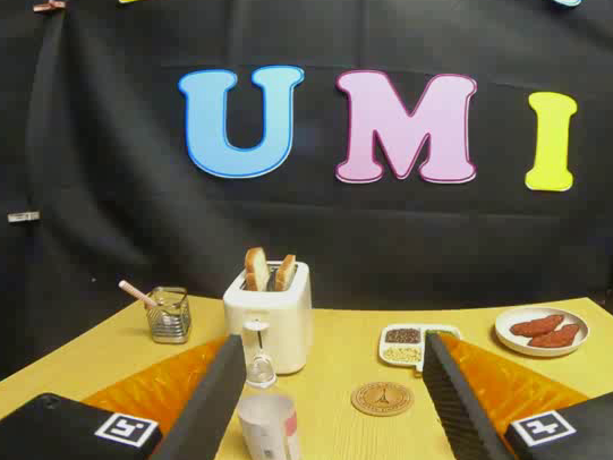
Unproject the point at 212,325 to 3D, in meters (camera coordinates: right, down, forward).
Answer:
(-0.204, 0.239, 0.761)

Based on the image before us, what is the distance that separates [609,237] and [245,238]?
1.062m

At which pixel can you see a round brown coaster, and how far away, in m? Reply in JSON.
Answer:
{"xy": [382, 399], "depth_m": 0.490}

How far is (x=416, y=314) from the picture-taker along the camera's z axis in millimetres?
807

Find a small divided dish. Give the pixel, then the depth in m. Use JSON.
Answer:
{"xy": [410, 343], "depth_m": 0.640}

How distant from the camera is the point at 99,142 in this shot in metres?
0.872

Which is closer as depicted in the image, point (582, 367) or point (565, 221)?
point (582, 367)

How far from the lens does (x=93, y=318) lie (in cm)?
96.6

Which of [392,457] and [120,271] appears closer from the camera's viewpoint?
[392,457]

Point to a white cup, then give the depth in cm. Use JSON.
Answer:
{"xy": [270, 434], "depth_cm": 30.7}

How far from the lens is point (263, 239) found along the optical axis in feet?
2.969

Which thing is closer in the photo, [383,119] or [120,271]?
[383,119]

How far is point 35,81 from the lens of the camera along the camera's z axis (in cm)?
81.2

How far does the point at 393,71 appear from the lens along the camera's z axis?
808mm

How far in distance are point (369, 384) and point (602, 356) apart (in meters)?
0.435

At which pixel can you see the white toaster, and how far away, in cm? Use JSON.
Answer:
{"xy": [277, 321], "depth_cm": 53.7}

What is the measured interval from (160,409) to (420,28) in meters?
1.000

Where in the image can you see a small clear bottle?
(260, 363)

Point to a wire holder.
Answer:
[169, 316]

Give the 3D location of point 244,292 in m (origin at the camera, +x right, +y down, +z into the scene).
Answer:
(-0.098, 0.113, 0.568)

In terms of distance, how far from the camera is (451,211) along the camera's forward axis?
86.4cm

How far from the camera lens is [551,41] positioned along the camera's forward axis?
0.754 m

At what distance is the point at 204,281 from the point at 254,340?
42.7 centimetres
